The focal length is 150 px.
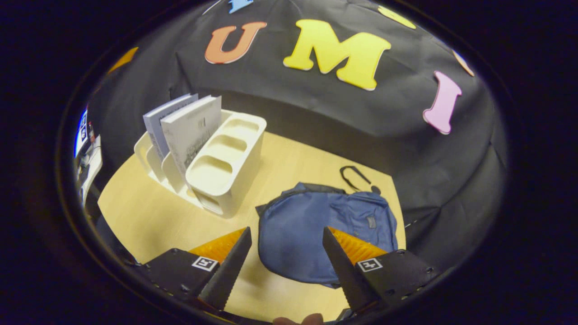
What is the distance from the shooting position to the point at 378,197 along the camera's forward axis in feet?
1.42

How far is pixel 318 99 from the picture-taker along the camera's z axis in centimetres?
52.3

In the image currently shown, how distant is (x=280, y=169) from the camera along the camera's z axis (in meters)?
0.52

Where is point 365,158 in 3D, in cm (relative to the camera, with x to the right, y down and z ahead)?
(37.8, -9.9, 62.6)

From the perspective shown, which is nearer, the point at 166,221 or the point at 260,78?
the point at 166,221

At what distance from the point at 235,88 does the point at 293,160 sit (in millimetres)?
505

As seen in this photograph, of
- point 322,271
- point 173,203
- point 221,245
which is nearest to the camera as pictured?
point 221,245

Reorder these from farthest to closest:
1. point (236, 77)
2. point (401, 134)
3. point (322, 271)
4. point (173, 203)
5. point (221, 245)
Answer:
point (236, 77) > point (401, 134) > point (173, 203) > point (322, 271) > point (221, 245)

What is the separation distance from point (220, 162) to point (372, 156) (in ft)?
2.08

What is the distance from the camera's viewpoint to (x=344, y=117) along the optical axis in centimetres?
53.4

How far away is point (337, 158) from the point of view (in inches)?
24.99

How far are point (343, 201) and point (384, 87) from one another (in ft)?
1.72

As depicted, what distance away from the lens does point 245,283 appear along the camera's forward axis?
24.2 centimetres

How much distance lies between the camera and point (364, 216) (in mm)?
388

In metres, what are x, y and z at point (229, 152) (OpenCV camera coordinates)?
(-0.122, -0.060, 0.301)

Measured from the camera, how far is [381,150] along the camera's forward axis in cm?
57.0

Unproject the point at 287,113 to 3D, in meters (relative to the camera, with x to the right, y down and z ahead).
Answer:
(0.010, -0.318, 0.608)

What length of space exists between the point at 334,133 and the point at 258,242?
0.56m

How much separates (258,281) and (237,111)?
80.1 centimetres

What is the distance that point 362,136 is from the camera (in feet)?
1.83

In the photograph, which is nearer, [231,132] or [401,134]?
[231,132]

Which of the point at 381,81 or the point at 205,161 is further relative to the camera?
the point at 381,81

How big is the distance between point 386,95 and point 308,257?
0.67 m
